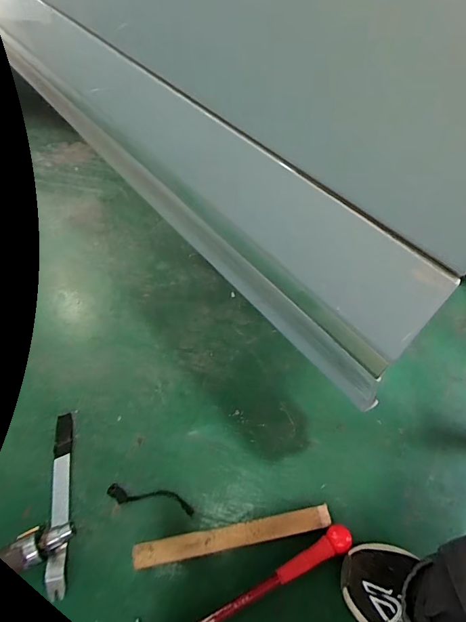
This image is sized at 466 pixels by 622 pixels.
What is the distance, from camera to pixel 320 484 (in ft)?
1.975

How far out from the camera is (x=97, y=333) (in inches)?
27.58

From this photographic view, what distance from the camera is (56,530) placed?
508 millimetres

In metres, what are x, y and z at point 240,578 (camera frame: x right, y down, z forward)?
(0.011, 0.368, 0.523)

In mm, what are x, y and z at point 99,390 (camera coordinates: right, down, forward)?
(-228, 136, 649)

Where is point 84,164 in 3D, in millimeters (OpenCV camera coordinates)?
(-368, -361, 941)

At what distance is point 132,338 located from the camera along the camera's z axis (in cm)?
70.5

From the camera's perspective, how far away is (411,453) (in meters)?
0.634

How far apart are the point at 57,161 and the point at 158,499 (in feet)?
2.720

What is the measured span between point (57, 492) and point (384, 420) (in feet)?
1.755

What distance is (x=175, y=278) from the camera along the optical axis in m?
0.780

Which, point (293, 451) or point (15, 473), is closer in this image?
point (15, 473)

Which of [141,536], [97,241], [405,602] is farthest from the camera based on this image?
[97,241]

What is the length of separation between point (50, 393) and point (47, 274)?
25.6 centimetres

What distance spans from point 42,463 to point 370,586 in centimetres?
48.0

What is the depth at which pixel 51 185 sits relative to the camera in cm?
90.2

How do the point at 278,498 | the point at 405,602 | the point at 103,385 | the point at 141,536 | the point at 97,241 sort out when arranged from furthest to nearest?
the point at 97,241 > the point at 103,385 > the point at 278,498 > the point at 141,536 > the point at 405,602

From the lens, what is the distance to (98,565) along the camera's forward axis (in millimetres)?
504

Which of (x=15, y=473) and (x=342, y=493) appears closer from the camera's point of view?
(x=15, y=473)

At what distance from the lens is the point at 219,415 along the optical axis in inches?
25.30

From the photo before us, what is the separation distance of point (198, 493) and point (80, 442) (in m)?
0.199

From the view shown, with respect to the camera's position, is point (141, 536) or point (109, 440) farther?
point (109, 440)

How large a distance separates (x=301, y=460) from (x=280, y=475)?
0.148 feet
